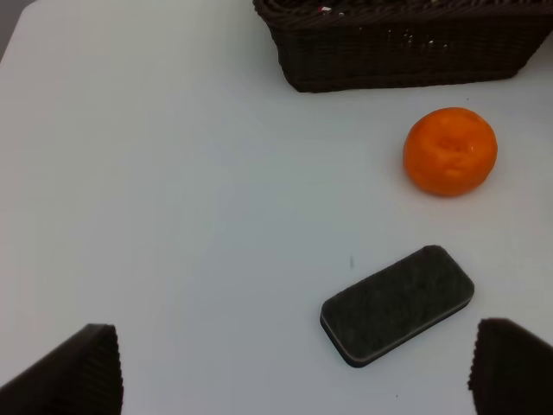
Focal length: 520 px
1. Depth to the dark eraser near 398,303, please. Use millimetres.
379 millimetres
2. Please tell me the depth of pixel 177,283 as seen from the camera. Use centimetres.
40.5 centimetres
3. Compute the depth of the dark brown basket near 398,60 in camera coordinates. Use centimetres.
48.8 centimetres
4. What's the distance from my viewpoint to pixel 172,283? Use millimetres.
405 millimetres
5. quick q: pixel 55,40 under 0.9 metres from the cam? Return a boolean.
true
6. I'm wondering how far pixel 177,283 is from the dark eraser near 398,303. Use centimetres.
16.7 centimetres
